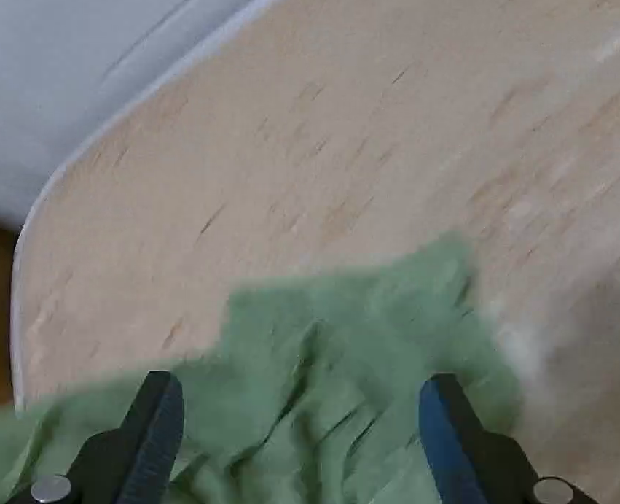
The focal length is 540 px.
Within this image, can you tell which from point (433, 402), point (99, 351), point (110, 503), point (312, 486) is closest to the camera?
point (110, 503)

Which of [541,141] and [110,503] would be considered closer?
[110,503]

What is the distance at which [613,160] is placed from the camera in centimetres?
28.1

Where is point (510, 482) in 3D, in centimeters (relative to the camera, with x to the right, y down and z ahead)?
(2.8, 3.2, 6.7)

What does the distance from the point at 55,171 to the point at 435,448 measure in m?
0.708

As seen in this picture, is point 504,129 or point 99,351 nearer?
point 504,129

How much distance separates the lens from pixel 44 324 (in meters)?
0.550

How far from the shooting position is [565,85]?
314 millimetres

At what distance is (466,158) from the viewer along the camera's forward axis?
0.343 m

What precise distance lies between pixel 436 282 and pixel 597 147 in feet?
0.426

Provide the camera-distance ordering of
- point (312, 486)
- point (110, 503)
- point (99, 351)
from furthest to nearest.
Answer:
1. point (99, 351)
2. point (312, 486)
3. point (110, 503)

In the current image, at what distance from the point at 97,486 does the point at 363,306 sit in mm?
284

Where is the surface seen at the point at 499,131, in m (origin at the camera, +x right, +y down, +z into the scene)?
(0.124, -0.079, 0.334)

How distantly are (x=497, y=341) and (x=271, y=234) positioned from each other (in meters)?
0.194

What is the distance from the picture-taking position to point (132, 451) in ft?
0.239

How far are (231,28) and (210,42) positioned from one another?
0.096 feet

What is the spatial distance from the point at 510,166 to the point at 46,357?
0.486 metres

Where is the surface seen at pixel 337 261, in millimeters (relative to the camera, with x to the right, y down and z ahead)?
(19, 6, 370)

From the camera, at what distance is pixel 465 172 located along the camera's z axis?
0.339 meters

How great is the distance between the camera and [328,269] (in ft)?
1.214

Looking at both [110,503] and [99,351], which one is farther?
[99,351]

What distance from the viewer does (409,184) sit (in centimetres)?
36.0

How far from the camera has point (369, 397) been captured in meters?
0.316
